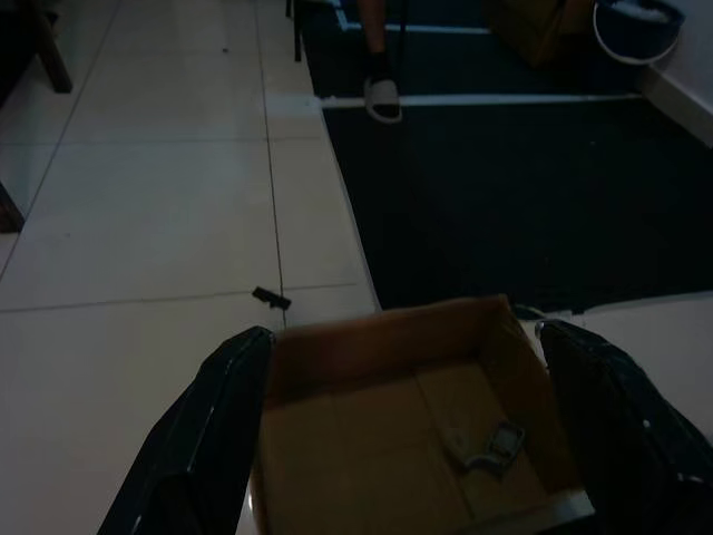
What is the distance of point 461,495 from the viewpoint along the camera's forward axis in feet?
2.290

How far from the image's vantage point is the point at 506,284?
39.57 inches

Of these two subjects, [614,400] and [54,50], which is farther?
[54,50]

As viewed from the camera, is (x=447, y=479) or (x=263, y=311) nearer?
(x=447, y=479)

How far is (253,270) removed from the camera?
3.127 ft

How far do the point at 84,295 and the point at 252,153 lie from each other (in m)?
0.544

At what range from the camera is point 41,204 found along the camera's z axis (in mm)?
1000

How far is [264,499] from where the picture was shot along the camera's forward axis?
0.651 metres

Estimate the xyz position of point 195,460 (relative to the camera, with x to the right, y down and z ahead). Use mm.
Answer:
(-25, 29, 68)

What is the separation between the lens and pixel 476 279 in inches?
39.54

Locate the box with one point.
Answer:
(368, 334)

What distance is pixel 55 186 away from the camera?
1.039 m

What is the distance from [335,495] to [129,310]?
1.673ft

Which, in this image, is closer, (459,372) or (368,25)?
(459,372)

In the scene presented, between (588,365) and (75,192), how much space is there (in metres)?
1.192

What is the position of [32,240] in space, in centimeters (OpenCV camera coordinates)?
(-67.7, -5.8, 93.6)

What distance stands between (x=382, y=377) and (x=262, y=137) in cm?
76.8

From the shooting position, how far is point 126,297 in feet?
2.877
